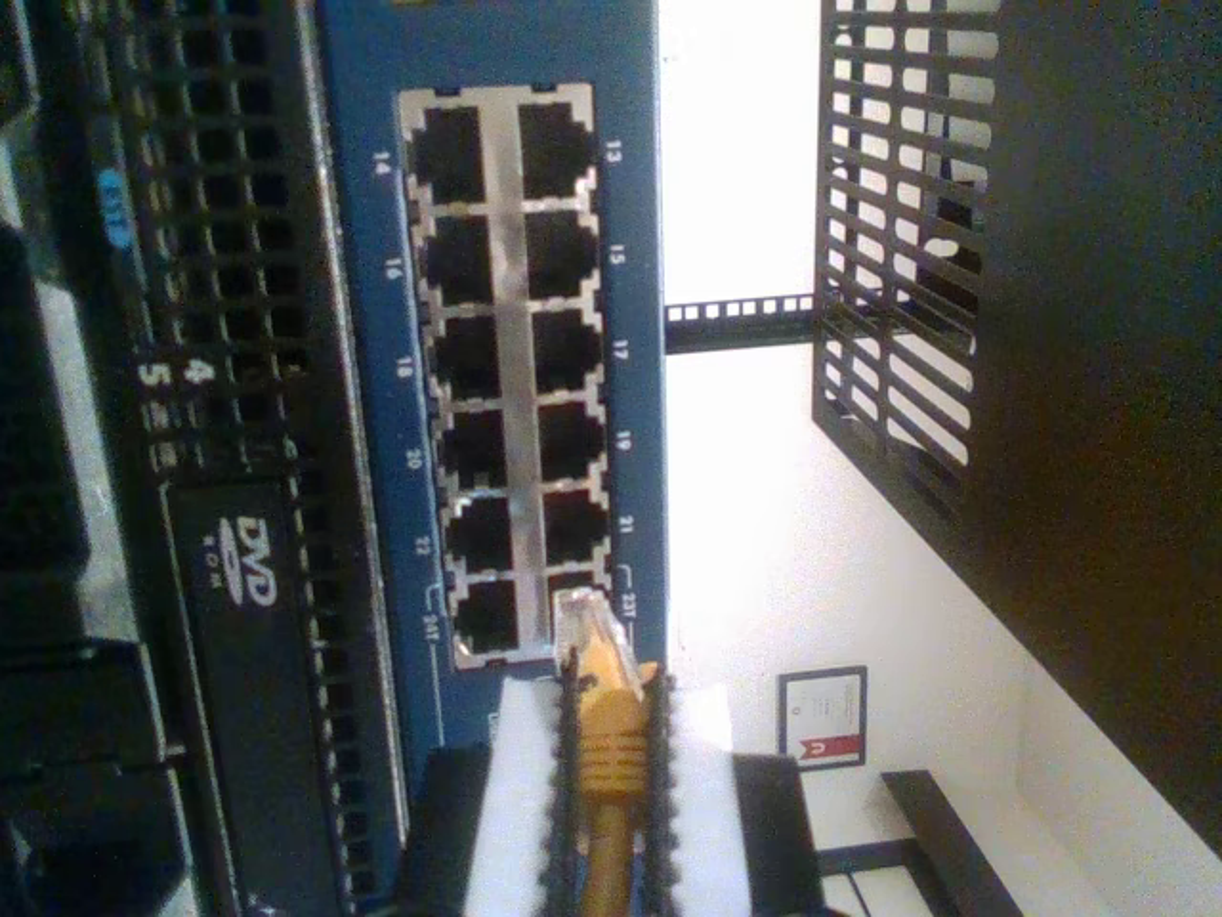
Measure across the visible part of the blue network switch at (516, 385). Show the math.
Physical size: about 4.2 cm
Edge pixels: (366, 388), (662, 383)
Apparent size = sqrt((662 - 366)^2 + (388 - 383)^2) = 296 px
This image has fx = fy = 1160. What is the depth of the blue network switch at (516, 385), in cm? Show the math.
Distance = focal length * physical size / apparent size = 1160 * 4.2 / 296 = 16.5 cm
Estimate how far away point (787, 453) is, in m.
2.876
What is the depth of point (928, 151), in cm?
43.6
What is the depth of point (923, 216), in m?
0.446
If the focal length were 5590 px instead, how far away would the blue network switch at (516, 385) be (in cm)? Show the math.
Distance = focal length * physical size / apparent size = 5590 * 4.2 / 296 = 79.3 cm
